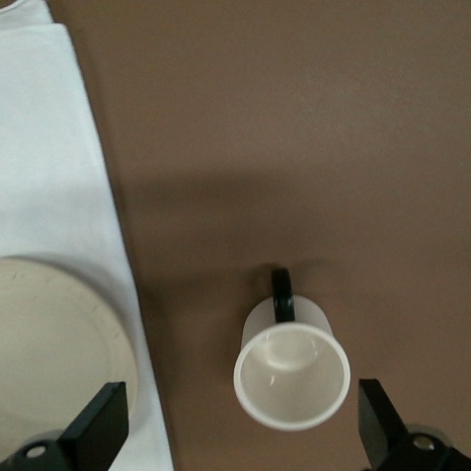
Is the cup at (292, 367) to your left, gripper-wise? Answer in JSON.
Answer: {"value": false}
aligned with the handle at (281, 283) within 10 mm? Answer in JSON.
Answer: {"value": false}
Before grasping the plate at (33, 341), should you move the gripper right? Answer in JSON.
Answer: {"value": false}
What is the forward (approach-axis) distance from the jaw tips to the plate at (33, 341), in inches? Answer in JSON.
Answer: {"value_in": 8.8}
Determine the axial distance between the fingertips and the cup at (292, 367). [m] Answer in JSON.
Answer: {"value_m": 0.225}
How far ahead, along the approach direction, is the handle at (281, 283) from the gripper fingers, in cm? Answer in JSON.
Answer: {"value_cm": 18.9}
